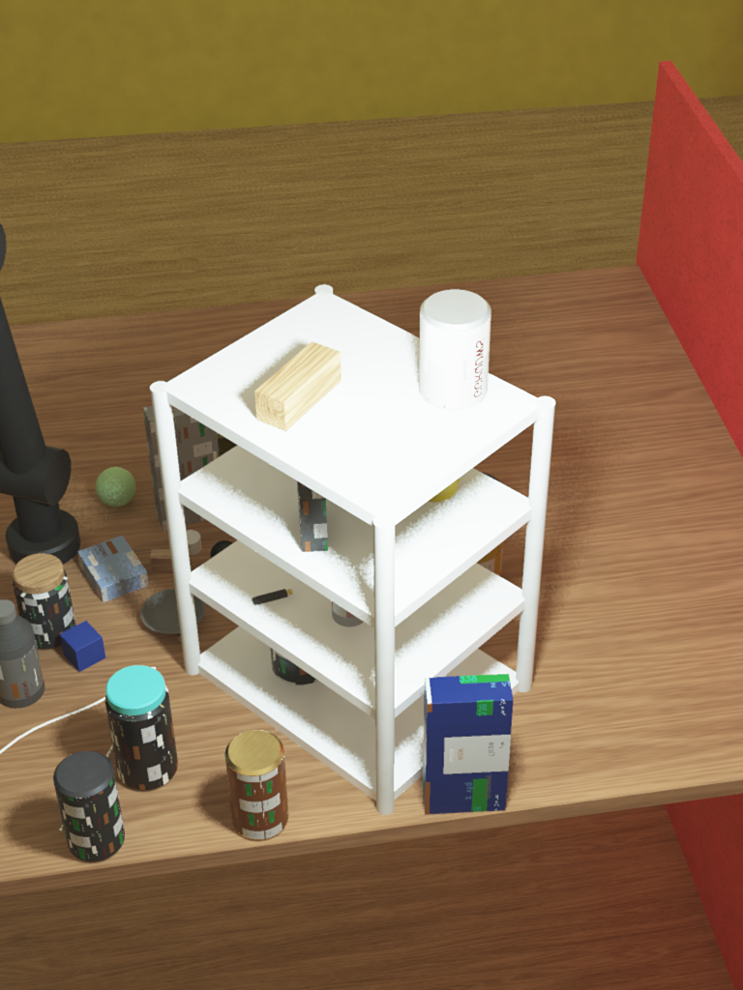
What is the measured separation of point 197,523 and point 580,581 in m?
0.542

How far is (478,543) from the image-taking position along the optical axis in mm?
1750

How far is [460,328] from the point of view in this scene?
5.336 ft

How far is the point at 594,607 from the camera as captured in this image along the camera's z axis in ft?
6.902

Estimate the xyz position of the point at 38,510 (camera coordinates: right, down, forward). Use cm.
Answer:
(-44.6, 2.1, 212.3)

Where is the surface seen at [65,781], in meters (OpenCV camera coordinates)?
(-0.335, 0.313, 1.733)

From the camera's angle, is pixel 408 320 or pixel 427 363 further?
pixel 408 320

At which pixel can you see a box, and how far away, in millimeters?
[312, 519], 1711 millimeters

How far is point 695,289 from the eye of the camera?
246.4cm

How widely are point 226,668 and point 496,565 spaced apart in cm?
38.7

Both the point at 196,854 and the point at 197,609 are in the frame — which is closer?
the point at 196,854

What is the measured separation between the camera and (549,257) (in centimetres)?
440.4

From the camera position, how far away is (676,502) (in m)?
2.265

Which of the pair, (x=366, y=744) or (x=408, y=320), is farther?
(x=408, y=320)

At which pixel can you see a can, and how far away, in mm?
(454, 349), 1642 mm

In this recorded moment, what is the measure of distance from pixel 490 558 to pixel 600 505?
250mm

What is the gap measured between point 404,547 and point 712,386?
872mm

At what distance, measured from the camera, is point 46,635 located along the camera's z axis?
203.2cm

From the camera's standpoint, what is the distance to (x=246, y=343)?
1796mm
